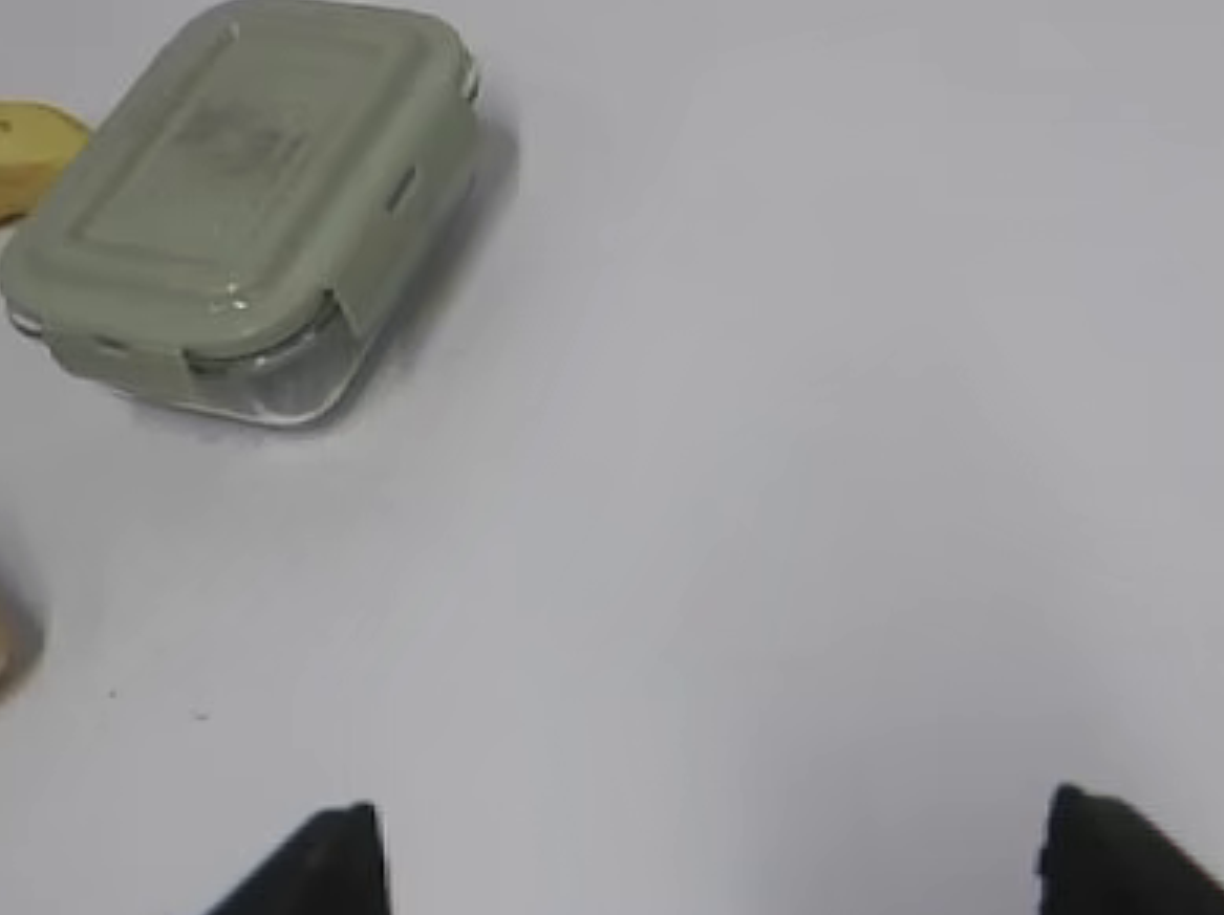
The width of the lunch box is 4 in.
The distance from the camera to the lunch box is 17 in.
